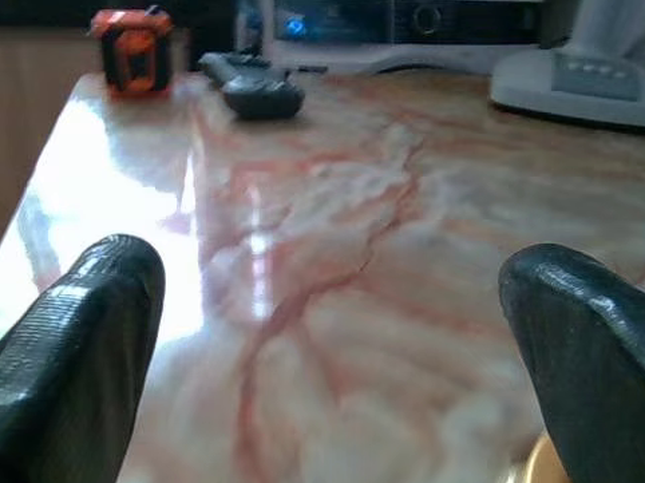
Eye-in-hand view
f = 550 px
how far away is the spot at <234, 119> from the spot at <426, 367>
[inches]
15.4 inches.

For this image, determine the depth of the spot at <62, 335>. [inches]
2.6 inches.

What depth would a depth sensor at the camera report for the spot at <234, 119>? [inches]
22.7 inches.

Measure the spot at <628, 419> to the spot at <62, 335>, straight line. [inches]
2.8 inches.

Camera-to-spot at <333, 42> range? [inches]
36.8 inches.

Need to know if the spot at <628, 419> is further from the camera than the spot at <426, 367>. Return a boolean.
False

